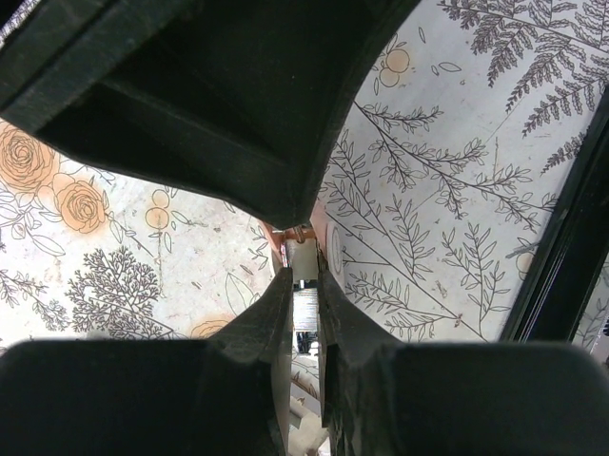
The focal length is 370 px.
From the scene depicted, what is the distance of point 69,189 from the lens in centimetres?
19.2

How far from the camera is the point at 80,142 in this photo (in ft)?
0.234

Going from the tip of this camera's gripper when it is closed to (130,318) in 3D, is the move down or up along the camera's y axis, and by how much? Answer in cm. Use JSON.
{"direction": "down", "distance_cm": 2.8}

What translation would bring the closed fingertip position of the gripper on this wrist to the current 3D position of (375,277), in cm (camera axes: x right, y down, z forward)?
(3.2, 0.3, 2.6)

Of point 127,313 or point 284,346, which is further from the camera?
point 127,313

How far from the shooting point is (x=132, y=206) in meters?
0.188

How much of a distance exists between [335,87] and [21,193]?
20.3cm

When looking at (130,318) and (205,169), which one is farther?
(130,318)

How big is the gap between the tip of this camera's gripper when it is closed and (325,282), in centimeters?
2.7

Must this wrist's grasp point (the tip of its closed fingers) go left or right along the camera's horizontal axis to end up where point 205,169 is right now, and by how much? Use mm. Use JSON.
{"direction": "left", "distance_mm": 26}

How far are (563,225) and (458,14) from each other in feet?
0.323

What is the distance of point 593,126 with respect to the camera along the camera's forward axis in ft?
0.492

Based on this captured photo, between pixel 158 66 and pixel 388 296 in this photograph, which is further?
pixel 388 296

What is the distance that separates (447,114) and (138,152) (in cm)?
13.0

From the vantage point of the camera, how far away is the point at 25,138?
0.191m

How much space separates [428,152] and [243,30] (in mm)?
120

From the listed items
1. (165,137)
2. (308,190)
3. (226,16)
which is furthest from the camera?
(308,190)

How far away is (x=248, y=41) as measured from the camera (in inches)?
2.53

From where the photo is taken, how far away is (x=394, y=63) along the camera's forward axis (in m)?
0.160

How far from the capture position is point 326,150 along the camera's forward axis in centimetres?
8.7

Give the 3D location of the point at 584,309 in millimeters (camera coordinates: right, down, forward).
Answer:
(117, 32, 155)

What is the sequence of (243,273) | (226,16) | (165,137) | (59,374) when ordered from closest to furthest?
1. (59,374)
2. (226,16)
3. (165,137)
4. (243,273)

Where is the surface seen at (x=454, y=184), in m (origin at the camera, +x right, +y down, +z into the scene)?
(0.065, -0.021, 0.164)

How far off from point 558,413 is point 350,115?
15.2 centimetres

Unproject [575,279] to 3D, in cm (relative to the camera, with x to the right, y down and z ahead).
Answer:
(11.1, 2.0, 15.3)

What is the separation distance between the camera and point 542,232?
162 mm

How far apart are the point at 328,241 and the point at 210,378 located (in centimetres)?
12.1
